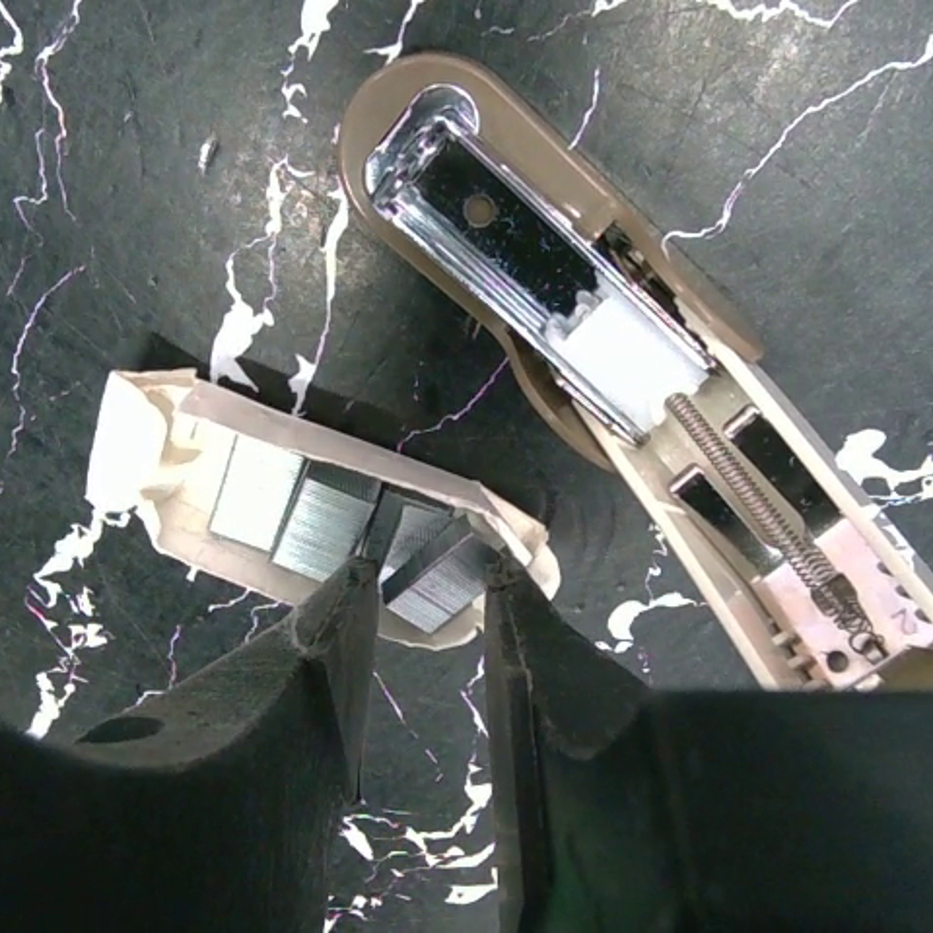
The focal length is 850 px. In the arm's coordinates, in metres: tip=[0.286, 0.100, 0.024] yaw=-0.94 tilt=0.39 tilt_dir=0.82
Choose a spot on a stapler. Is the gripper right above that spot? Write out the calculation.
Stapler: at (630, 348)
Where the gripper would land: (425, 574)
Offset right in the picture: about 0.031 m
Offset up in the picture: about 0.046 m
Picture right, in the arm's axes = (cos(yaw), sin(yaw)) = (cos(-0.94), sin(-0.94)) = (0.590, -0.808)
Picture up, in the arm's axes = (-sin(yaw), cos(yaw)) = (0.808, 0.590)
Move = offset right * picture right + offset up * picture up = 0.031 * (0.590, -0.808) + 0.046 * (0.808, 0.590) = (0.055, 0.002) m
New position = tip + move = (0.286, 0.100) + (0.055, 0.002) = (0.341, 0.102) m
Length of the move = sqrt(0.055^2 + 0.002^2) = 0.055 m
Lined up (within 0.02 m)? 0.055 >= 0.02, so no
